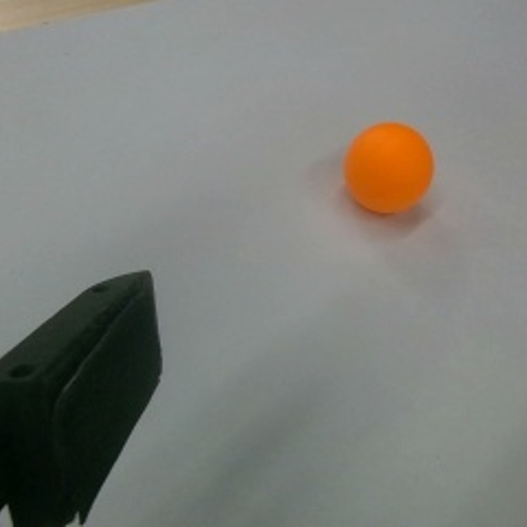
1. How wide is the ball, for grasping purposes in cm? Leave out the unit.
3.8
